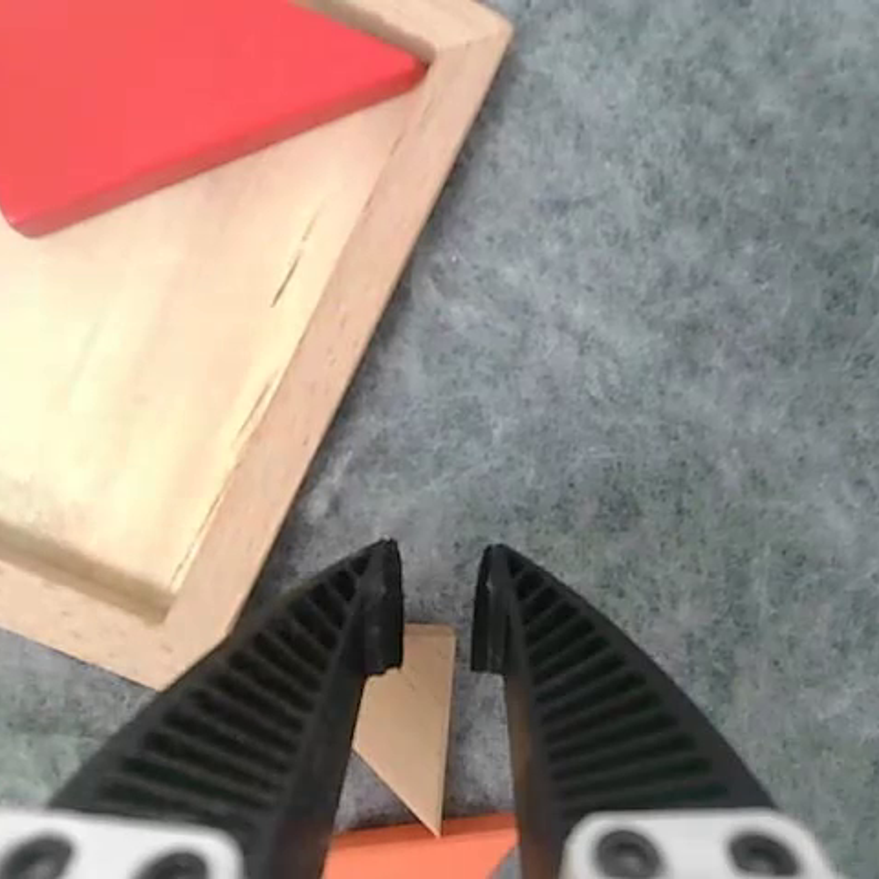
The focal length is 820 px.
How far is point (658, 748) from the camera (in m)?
0.089
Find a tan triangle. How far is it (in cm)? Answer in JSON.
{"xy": [401, 733], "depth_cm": 14.1}
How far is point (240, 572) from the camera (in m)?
0.134
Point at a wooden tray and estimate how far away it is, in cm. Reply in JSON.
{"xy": [101, 401], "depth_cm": 13.8}
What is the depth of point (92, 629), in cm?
13.1
